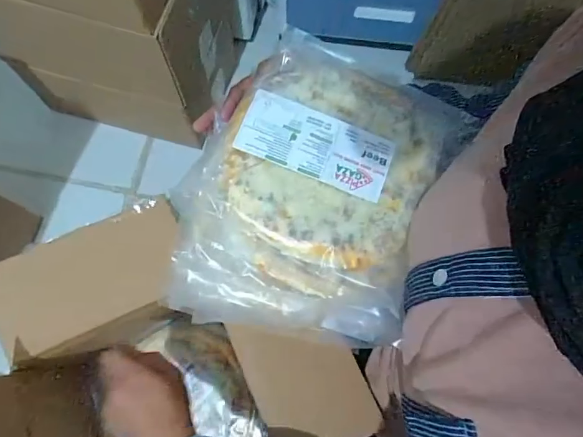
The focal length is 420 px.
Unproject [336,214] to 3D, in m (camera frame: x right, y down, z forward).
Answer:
(0.039, -0.004, 0.374)

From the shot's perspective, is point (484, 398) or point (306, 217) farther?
point (306, 217)

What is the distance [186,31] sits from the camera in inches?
21.12

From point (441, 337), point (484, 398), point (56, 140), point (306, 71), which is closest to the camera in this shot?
point (484, 398)

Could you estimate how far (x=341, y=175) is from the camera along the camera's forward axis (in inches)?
15.19

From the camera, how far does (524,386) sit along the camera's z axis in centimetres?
23.4

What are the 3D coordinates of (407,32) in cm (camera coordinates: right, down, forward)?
(19.2, -30.9, 69.7)

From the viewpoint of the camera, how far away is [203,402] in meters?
0.561

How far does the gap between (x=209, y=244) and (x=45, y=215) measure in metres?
0.431

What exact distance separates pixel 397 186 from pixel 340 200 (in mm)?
57

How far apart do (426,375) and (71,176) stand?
0.629m

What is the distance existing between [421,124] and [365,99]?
0.199ft

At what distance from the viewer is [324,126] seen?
0.397m

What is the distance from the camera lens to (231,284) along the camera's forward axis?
0.389m

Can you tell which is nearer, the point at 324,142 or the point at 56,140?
the point at 324,142

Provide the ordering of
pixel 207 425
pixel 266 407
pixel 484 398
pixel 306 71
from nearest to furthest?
pixel 484 398 → pixel 306 71 → pixel 207 425 → pixel 266 407

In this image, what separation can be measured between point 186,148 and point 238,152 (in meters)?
0.354

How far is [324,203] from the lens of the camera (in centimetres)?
37.5

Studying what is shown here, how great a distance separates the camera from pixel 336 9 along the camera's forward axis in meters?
0.684

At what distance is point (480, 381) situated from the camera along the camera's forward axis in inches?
10.11

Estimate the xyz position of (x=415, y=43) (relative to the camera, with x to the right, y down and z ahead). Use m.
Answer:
(0.210, -0.295, 0.712)

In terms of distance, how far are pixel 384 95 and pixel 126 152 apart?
475 mm

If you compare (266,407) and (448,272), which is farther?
(266,407)
